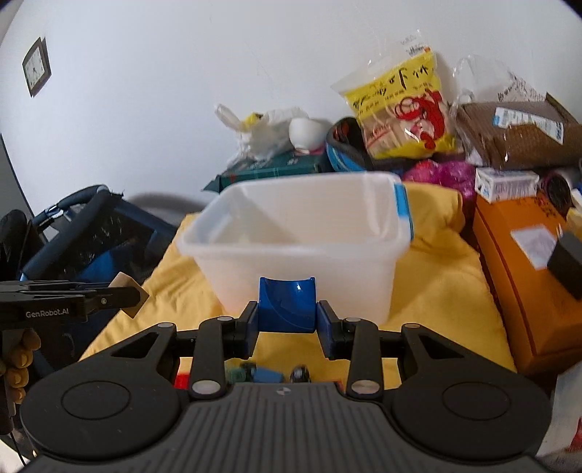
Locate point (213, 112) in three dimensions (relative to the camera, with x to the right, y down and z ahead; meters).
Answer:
(-0.240, -0.417, 0.770)

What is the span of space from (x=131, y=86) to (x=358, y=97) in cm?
79.1

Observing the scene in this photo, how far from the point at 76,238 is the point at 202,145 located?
1.708 feet

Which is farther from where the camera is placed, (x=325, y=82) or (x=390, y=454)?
(x=325, y=82)

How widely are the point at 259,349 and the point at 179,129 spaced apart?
807 mm

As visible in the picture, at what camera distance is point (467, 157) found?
44.6cm

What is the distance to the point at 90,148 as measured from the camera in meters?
0.958

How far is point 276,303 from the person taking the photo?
0.444ft

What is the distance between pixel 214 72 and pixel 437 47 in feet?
2.076

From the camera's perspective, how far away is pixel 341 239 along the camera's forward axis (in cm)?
44.4

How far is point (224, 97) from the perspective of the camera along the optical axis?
72.9cm

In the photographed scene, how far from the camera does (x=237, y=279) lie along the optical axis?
332 mm

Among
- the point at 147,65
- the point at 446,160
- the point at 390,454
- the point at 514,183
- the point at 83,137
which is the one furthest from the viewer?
the point at 83,137

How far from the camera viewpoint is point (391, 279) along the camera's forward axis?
0.912 ft

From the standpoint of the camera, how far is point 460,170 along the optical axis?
453 millimetres

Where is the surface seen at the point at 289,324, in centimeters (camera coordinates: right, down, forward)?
(0.0, 3.9, 13.0)

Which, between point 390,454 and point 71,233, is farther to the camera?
point 71,233

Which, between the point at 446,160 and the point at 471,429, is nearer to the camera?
the point at 471,429

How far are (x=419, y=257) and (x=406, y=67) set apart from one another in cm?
44.3

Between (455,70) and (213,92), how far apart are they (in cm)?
67.5

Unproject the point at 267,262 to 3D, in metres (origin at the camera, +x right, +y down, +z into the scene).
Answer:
(-0.022, 0.019, 0.291)

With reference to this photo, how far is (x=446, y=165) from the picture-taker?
1.532 ft

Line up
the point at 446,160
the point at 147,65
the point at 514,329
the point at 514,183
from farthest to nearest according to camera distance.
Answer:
the point at 147,65
the point at 446,160
the point at 514,183
the point at 514,329
